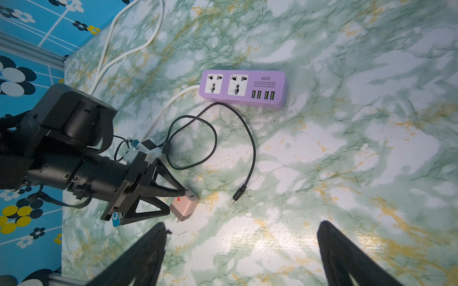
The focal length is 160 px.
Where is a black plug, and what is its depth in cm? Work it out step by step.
Location: (240, 191)
Edges: (230, 204), (245, 185)
Span in the image = sqrt((245 - 230)**2 + (204 - 185)**2) = 24 px
Real span ~ 4.2 cm
Distance from the camera = focal length * real span / span in the image = 160 * 4.2 / 24 = 28.0 cm
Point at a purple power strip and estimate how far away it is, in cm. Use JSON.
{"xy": [258, 88], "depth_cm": 24.9}
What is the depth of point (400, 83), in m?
0.208
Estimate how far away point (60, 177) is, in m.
0.207
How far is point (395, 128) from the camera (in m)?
0.206
